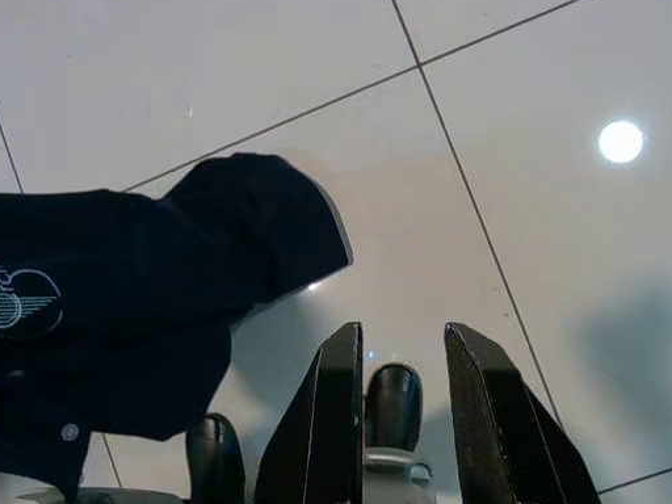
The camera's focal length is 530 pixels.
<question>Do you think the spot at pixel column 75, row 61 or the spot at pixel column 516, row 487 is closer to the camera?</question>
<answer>The spot at pixel column 516, row 487 is nearer the lens.</answer>
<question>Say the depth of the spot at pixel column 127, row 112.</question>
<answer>Around 0.768 meters.</answer>
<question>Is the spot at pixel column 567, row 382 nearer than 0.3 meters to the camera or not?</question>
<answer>Nope.</answer>
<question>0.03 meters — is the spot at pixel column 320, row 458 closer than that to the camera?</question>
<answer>Nope.</answer>
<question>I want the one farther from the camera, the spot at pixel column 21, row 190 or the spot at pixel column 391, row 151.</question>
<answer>I think the spot at pixel column 21, row 190.</answer>
